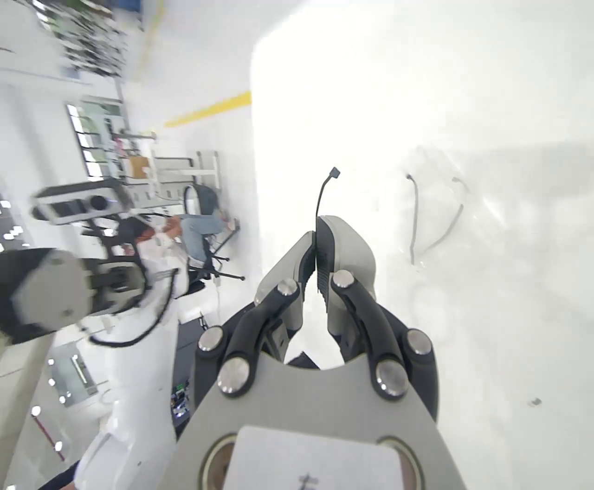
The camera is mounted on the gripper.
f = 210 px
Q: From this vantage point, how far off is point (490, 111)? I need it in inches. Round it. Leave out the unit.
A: 6
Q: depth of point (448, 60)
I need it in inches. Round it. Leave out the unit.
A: 7
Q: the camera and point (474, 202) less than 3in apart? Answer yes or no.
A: no
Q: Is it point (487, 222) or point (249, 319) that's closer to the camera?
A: point (249, 319)
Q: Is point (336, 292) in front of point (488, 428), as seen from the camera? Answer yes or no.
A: yes
